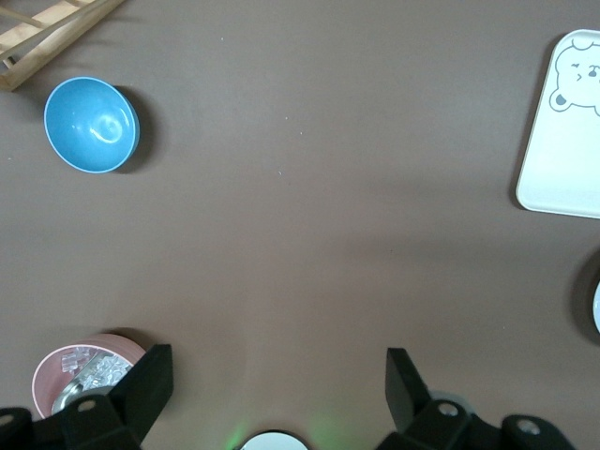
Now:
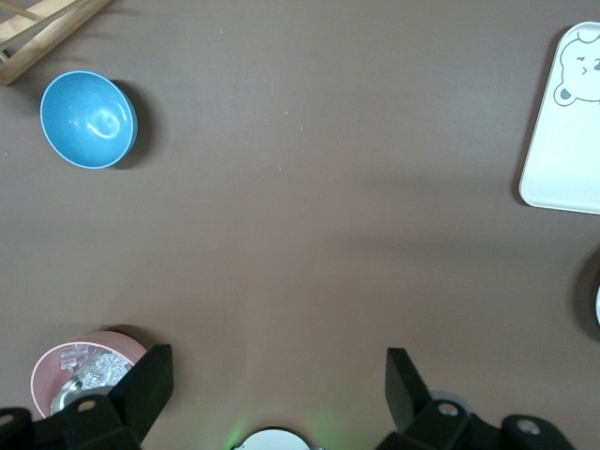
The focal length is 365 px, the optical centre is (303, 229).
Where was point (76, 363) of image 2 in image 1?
[77, 366]
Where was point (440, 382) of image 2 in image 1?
[440, 383]
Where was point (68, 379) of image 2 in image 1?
[69, 381]
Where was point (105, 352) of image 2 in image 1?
[106, 355]
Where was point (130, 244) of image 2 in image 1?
[132, 247]
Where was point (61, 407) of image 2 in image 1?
[61, 408]
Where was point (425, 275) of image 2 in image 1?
[423, 278]
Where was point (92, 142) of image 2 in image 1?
[95, 147]
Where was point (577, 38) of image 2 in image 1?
[572, 45]
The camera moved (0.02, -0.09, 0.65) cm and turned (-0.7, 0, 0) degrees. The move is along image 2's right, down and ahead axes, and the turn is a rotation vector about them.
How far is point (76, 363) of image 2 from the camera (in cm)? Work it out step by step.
Same point in image 1: (77, 366)
Lens distortion: small
Corrected for the turn = (77, 366) rotated by (0.7, 0, 0) degrees = (78, 361)
Disparity in x = 78 - 76 = 2 px, too small to triangulate
Depth ≈ 62.6 cm
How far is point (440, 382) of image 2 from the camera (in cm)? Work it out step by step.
Same point in image 1: (440, 383)
Lens distortion: small
Corrected for the turn = (440, 383) rotated by (0.7, 0, 0) degrees = (439, 378)
Disparity in y = 378 - 382 = -4 px, too small to triangulate
Depth ≈ 67.1 cm
